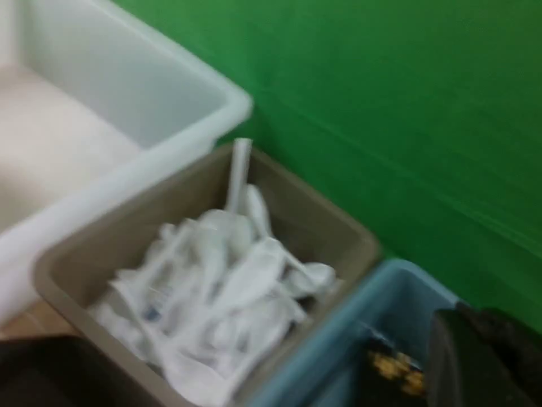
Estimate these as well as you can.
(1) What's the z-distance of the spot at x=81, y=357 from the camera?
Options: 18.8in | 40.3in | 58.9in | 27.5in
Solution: 18.8in
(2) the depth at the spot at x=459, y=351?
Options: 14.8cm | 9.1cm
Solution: 9.1cm
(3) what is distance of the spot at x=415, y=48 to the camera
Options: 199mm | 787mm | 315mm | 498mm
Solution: 498mm
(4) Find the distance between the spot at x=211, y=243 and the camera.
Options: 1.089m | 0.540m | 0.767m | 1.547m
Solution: 0.540m
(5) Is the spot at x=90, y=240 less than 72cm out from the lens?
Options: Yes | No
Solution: Yes
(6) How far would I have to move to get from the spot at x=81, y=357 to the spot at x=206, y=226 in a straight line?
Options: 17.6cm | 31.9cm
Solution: 17.6cm
